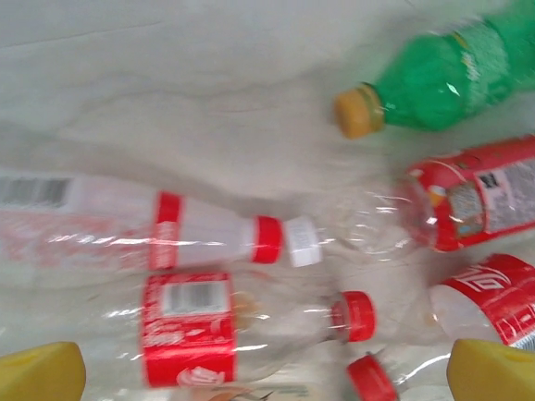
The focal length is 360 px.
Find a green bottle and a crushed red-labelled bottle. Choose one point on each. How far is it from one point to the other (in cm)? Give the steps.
Green bottle: pixel (445, 78), depth ≈ 20.6 cm
Crushed red-labelled bottle: pixel (206, 328), depth ≈ 17.9 cm
Offset across the image ≈ 18.9 cm
Depth offset = 20.6 − 17.9 = 2.7 cm
Total distance = √(offset across the image² + depth offset²) = √(18.9² + 2.7²) = 19.1 cm
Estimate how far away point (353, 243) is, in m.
0.25
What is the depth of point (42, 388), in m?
0.08
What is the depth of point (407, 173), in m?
0.23
